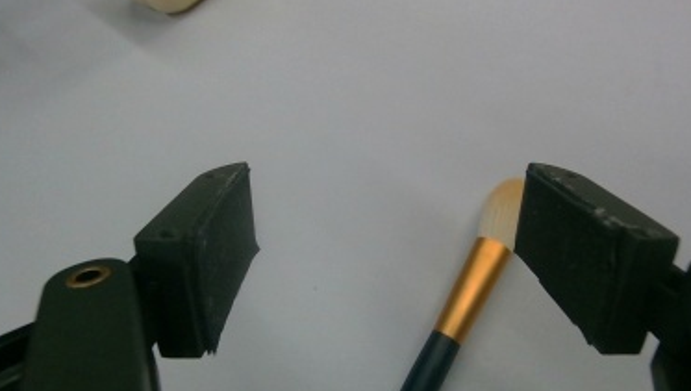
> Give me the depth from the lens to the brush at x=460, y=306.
Looks like 6.1 inches.
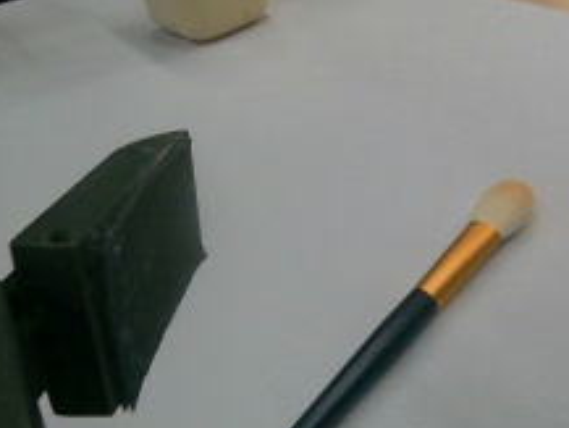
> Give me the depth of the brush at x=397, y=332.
Looks like 7.9 inches.
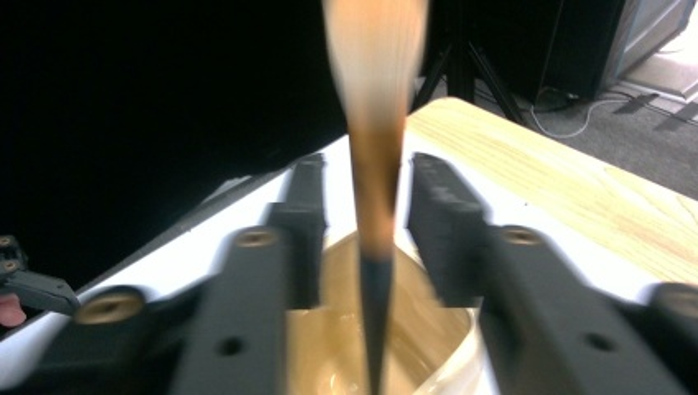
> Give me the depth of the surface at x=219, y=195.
Looks like 51.6 inches.
